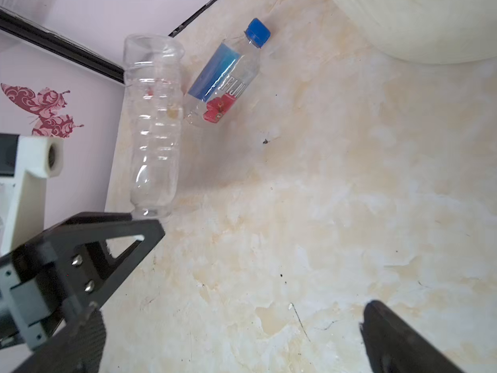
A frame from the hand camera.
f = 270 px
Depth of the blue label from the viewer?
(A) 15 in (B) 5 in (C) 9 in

A

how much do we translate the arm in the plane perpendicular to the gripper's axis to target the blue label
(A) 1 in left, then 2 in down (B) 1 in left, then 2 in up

B

